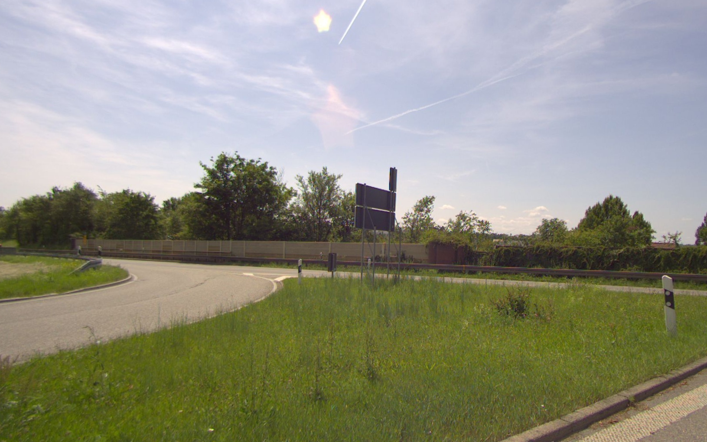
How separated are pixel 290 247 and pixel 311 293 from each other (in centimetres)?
2678

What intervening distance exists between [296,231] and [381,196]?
27.3m

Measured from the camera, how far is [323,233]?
44.3m

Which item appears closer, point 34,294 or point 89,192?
point 34,294

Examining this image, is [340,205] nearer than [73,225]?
Yes

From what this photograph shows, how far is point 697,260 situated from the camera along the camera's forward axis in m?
21.5

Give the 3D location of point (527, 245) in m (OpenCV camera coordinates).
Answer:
(11.08, 1.47, 26.51)

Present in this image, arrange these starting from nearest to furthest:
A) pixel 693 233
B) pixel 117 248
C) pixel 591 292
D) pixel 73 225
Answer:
pixel 591 292
pixel 693 233
pixel 117 248
pixel 73 225

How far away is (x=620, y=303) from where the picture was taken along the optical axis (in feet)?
28.8

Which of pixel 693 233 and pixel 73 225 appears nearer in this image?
pixel 693 233

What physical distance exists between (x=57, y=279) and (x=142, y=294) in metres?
4.28

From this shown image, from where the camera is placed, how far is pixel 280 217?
142 ft

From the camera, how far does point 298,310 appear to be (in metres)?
8.66

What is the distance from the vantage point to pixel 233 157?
1834 inches

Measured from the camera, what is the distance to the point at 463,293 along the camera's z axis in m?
11.9

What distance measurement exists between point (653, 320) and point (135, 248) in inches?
2128

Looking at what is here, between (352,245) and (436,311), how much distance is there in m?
25.7

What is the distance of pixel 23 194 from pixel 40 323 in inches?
3236

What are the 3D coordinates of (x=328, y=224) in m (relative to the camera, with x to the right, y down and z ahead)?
(-2.52, 0.32, 44.69)

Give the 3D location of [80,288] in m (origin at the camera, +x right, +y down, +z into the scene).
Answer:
(-8.52, 2.04, 13.82)

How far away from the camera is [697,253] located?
21.6 metres

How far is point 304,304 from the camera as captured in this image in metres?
8.79

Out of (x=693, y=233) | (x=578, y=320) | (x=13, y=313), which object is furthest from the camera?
(x=693, y=233)
